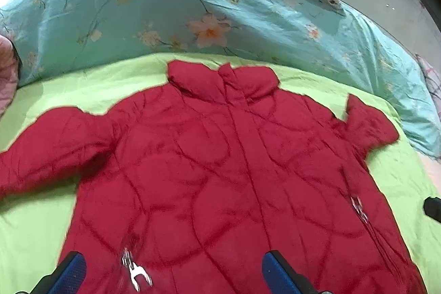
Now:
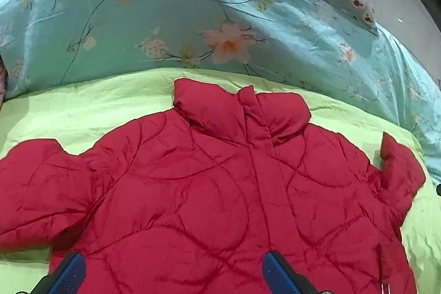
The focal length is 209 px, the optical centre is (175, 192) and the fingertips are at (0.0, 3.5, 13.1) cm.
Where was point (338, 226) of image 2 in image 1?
[303, 153]
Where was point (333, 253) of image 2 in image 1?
[300, 171]
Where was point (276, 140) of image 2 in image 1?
[250, 100]
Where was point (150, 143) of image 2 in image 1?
[152, 105]
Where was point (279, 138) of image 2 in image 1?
[252, 98]
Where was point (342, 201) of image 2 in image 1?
[306, 138]
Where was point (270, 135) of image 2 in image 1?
[244, 96]
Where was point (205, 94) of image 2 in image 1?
[192, 70]
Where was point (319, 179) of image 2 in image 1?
[286, 124]
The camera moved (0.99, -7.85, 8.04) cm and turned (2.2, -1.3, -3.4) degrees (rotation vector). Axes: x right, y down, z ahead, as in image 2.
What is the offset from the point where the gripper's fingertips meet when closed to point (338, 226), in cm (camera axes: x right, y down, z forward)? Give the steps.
In image 1: (303, 153)
Lens distortion: too large to triangulate
Depth by eye ~ 19.5 cm
Right of the camera ~ 19.8 cm
Down from the camera ~ 4.1 cm
Offset = (right, down, depth) - fingertips = (19.8, 4.1, 19.5) - (0.0, 3.5, 13.1) = (19.8, 0.6, 6.4) cm
Between the fingers? no
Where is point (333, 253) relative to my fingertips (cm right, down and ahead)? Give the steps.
In image 1: (300, 171)
Lens distortion: too large to triangulate
Depth by eye ~ 17.6 cm
Right of the camera ~ 17.5 cm
Down from the camera ~ 6.9 cm
Offset = (right, down, depth) - fingertips = (17.5, 6.9, 17.6) - (0.0, 3.5, 13.1) = (17.5, 3.4, 4.5) cm
Between the fingers? no
